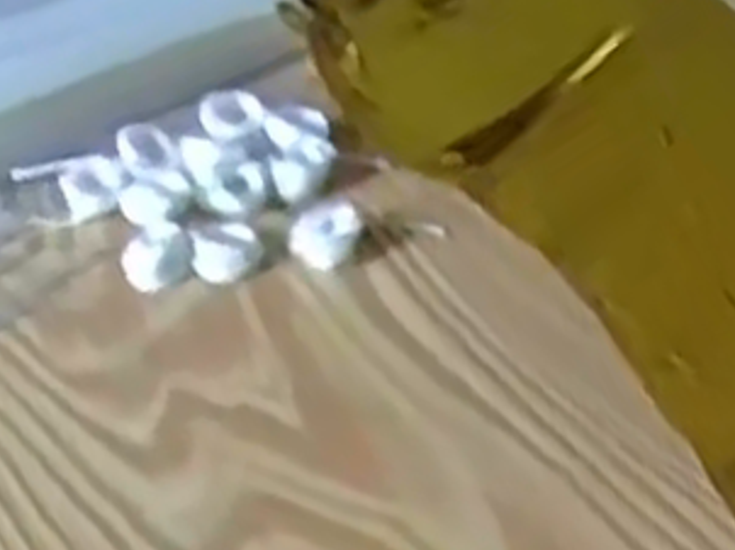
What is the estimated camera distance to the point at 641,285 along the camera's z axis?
509 millimetres

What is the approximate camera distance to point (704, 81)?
58.3 centimetres

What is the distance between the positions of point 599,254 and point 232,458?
0.138 meters

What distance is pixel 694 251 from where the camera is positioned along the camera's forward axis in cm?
51.6

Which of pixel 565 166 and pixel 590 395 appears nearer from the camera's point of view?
pixel 590 395

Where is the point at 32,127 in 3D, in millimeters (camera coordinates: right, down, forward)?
(-113, -50, 568)

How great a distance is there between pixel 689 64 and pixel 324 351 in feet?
0.623

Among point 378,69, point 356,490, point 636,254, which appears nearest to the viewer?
point 356,490

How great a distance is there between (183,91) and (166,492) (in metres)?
0.172

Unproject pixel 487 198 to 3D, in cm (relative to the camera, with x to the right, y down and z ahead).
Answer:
(4.0, -2.6, 54.7)

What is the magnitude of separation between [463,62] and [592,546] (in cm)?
22.3

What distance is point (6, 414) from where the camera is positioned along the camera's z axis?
1.595 ft

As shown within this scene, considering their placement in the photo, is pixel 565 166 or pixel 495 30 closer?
pixel 565 166

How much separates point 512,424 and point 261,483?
0.073 metres

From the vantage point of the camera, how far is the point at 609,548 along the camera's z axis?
17.06 inches

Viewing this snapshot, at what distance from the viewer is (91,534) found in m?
0.454

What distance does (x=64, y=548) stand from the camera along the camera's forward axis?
1.478ft

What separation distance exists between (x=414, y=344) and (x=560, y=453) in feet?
0.203

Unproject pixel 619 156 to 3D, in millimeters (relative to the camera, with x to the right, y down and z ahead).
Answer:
(86, -41, 557)

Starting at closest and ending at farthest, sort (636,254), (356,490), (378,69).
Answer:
(356,490)
(636,254)
(378,69)

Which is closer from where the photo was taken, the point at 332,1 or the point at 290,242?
the point at 290,242

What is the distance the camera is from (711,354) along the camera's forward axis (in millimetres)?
482

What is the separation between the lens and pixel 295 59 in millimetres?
582
